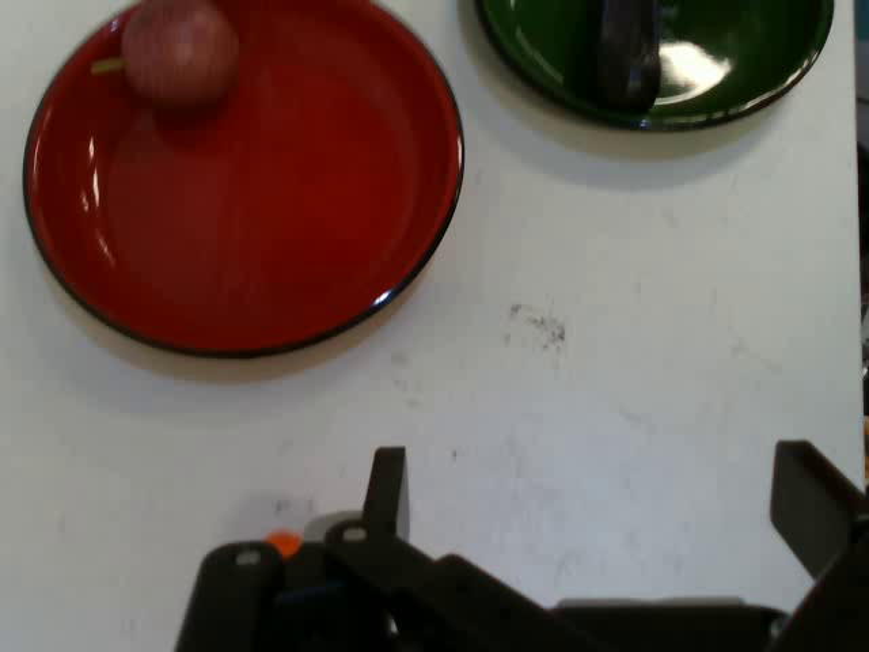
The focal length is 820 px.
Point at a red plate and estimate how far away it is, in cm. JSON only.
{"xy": [246, 230], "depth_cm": 48.5}
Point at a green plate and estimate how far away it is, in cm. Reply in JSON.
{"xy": [735, 55], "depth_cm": 53.2}
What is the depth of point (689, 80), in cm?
52.5
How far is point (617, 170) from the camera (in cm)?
50.5
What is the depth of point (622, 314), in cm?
47.3
